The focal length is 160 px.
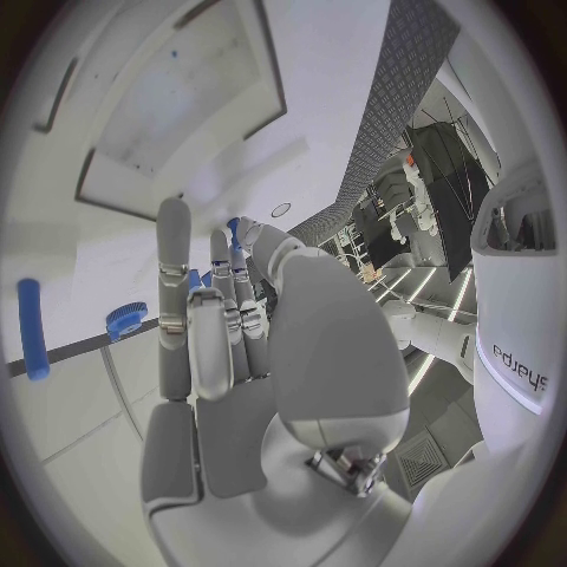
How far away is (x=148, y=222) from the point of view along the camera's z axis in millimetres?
73

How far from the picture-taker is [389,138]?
11.6cm

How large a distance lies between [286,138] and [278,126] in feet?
0.04

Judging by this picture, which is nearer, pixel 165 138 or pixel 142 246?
pixel 165 138

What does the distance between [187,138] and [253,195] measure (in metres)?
0.07

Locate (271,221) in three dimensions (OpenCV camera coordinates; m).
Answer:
(-0.007, -0.052, 0.166)

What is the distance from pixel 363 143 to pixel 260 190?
107 mm

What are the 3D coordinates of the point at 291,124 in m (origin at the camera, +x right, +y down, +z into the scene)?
(0.007, -0.064, 0.065)

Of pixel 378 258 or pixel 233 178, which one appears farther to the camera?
pixel 378 258

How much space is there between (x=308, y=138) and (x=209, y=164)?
6.1 cm

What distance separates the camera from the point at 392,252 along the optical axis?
2123 mm

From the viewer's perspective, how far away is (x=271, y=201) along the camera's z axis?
128mm

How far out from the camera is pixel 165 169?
0.05m

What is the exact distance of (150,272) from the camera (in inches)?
4.69

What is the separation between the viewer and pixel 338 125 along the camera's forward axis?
8.1cm

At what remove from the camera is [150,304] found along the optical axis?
18.4cm

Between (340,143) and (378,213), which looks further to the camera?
(378,213)

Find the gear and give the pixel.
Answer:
[123, 317]

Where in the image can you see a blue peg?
[33,330]
